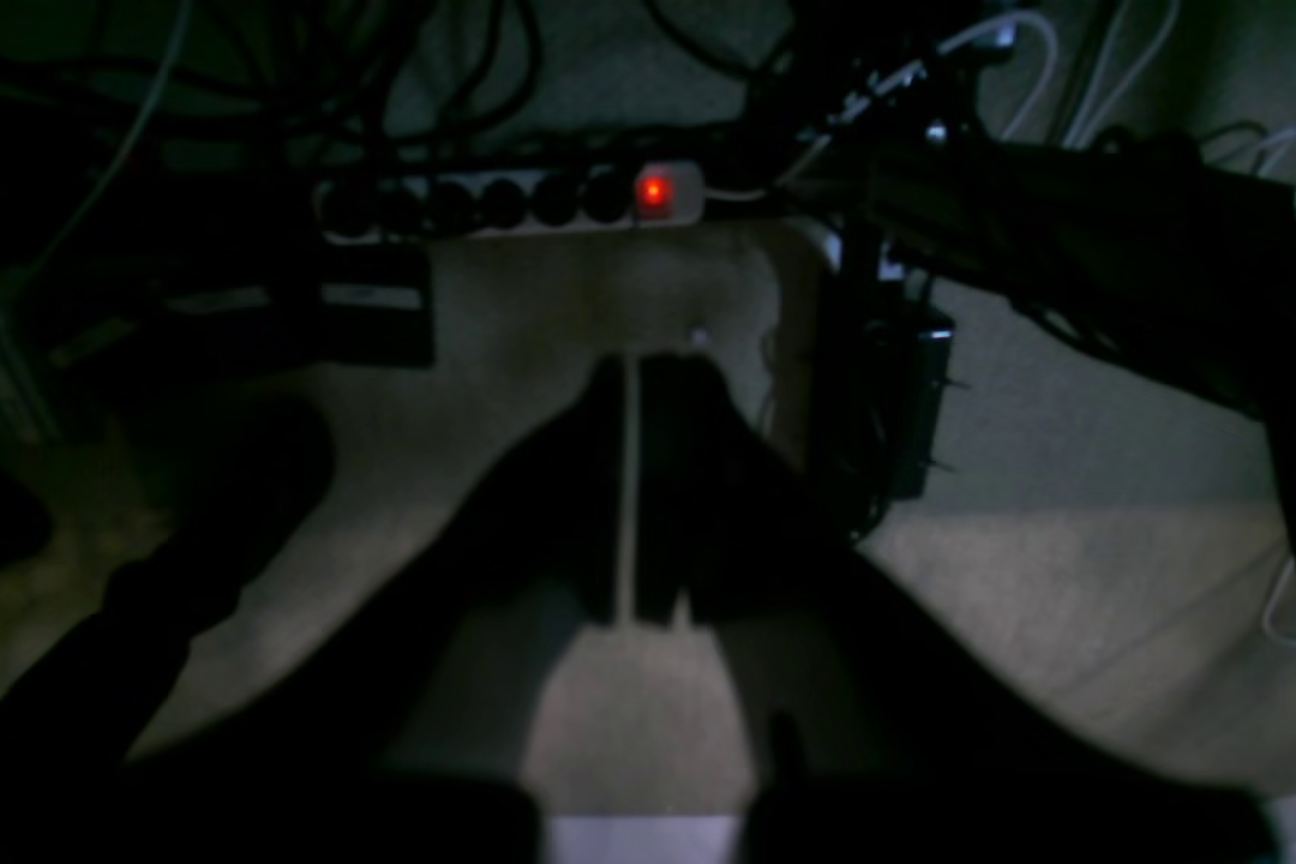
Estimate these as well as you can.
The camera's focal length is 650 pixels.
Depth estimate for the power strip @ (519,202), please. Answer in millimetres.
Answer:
around 505 millimetres
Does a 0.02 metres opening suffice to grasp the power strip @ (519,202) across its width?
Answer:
no
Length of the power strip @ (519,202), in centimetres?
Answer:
around 30.2 centimetres
